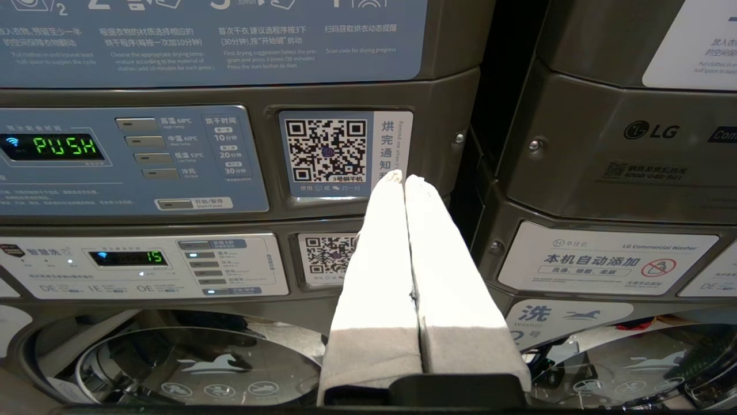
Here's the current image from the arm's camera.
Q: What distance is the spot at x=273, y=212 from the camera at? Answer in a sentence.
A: Measured from the camera, the spot at x=273, y=212 is 13.4 inches away.
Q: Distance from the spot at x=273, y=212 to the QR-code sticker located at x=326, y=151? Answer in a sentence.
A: Taking depth into account, the QR-code sticker located at x=326, y=151 and the spot at x=273, y=212 are 3.2 inches apart.
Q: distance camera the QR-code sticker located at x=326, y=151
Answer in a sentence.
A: Measured from the camera, the QR-code sticker located at x=326, y=151 is 11.8 inches away.
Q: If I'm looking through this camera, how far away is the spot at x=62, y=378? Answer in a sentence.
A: The z-distance from the camera to the spot at x=62, y=378 is 24.2 inches.
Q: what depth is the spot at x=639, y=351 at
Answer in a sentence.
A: The spot at x=639, y=351 lies at roughly 23.5 inches from the camera.
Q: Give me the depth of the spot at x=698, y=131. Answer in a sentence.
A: The spot at x=698, y=131 lies at roughly 11.1 inches from the camera.
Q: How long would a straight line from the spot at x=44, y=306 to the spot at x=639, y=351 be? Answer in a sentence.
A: The distance separating the spot at x=44, y=306 and the spot at x=639, y=351 is roughly 32.9 inches.
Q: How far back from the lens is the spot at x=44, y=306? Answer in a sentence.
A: The depth at the spot at x=44, y=306 is 17.3 inches.
